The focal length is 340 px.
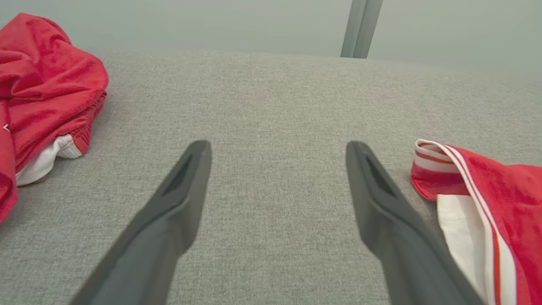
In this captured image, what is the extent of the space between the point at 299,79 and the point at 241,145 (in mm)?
137

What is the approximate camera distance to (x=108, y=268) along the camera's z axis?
6.7 centimetres

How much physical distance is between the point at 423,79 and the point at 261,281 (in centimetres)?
32.6

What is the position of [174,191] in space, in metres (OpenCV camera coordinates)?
(-0.025, 0.010, 0.087)

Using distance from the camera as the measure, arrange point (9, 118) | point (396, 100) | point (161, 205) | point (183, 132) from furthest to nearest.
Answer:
1. point (396, 100)
2. point (183, 132)
3. point (9, 118)
4. point (161, 205)

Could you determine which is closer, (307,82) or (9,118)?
(9,118)

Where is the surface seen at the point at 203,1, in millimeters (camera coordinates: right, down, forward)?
(-136, -303, 658)

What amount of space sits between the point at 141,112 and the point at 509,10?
768mm

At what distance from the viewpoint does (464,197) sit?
0.725ft

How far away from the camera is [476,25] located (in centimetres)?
69.4

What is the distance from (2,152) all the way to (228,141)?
0.15 meters

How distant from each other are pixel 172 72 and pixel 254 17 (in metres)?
0.40

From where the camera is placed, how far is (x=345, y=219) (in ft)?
0.73

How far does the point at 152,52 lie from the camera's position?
0.39 m

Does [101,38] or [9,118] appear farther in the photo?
[101,38]

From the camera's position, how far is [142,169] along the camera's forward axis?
0.780 ft

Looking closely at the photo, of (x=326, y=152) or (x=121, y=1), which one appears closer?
(x=326, y=152)

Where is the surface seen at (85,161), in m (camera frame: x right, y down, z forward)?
(-0.133, 0.007, 0.238)

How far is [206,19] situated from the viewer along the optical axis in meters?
0.68

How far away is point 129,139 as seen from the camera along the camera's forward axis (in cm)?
26.1

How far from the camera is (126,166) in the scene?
238 mm

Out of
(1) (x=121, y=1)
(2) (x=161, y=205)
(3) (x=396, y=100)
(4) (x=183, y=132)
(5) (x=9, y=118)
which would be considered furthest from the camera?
(1) (x=121, y=1)

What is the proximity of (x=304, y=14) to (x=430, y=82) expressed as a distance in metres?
0.38
